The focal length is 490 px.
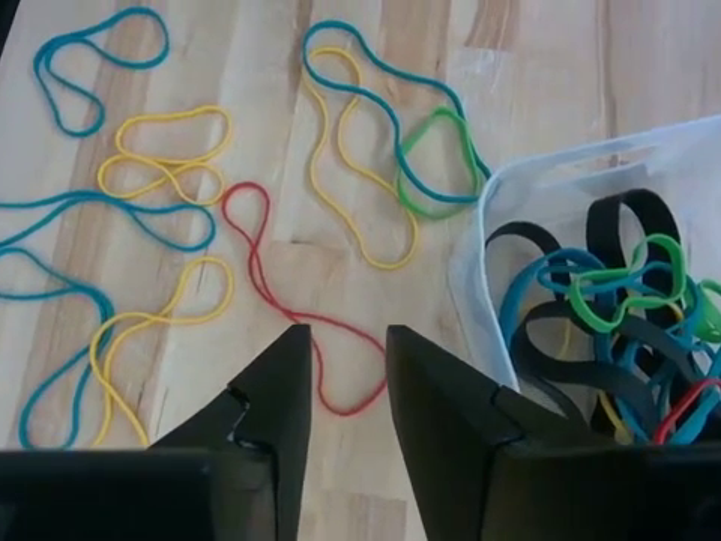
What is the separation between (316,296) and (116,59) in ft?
0.629

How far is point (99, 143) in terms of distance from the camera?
271 mm

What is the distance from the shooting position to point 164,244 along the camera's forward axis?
0.261 meters

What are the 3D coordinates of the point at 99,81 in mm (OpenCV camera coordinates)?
(-157, -114, 280)

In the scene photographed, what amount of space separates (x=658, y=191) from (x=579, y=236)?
59 millimetres

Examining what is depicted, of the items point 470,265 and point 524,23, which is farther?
point 524,23

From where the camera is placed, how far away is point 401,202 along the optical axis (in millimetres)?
279

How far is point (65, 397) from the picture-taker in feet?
0.778

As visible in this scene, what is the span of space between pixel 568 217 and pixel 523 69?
0.097 metres

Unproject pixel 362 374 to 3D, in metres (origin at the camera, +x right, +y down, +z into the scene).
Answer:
(0.001, 0.054, 0.255)

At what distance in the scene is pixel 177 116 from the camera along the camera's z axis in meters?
0.279

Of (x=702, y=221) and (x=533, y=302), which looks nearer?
(x=533, y=302)

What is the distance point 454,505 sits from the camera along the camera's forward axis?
0.247 feet

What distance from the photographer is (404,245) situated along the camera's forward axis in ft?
0.899

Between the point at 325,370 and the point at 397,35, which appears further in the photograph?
the point at 397,35

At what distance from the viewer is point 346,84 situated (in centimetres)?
29.2

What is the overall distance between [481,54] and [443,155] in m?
0.074
